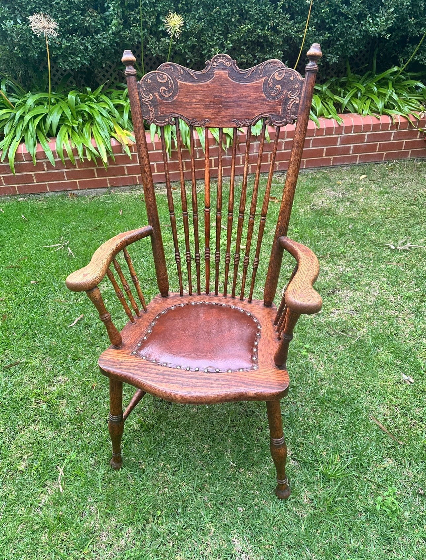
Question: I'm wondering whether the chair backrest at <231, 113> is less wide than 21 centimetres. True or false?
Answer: false

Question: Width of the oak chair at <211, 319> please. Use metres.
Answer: 0.570 metres

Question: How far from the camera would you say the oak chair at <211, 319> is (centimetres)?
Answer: 129.6 centimetres

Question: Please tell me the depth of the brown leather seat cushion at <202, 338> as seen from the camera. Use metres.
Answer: 1.226 metres

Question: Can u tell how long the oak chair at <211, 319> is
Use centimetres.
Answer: 113.2 centimetres

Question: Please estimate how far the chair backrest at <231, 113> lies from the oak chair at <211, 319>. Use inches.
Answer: 22.4 inches

